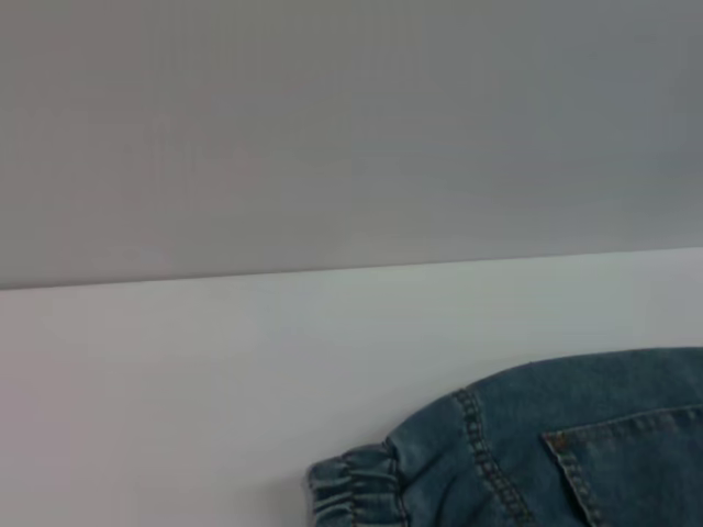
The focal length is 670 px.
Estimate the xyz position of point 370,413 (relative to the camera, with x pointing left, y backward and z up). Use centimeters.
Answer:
(-1.4, -36.3, -7.9)

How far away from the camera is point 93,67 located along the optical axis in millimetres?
320

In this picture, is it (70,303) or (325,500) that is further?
(70,303)

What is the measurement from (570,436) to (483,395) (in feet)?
0.161

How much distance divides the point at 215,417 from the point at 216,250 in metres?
0.111

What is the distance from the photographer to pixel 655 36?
36.0 centimetres

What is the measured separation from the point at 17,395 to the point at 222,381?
0.105m

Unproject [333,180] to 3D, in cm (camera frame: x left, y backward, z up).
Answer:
(0.7, -39.2, 5.1)

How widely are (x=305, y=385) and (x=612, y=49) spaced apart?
246 millimetres

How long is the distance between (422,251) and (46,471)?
0.836 feet

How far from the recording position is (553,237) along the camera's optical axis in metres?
0.459

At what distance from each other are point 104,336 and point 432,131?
0.222 meters

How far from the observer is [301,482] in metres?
0.329

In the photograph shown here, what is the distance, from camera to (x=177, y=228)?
398 mm

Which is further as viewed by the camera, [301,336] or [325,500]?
[301,336]

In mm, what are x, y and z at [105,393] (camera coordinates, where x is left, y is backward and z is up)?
(126, -358, -67)

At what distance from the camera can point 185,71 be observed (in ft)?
1.081

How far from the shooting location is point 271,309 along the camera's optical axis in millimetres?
419

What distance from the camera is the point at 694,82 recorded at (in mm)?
385

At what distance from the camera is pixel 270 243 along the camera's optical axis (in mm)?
419

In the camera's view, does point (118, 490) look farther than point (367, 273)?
No
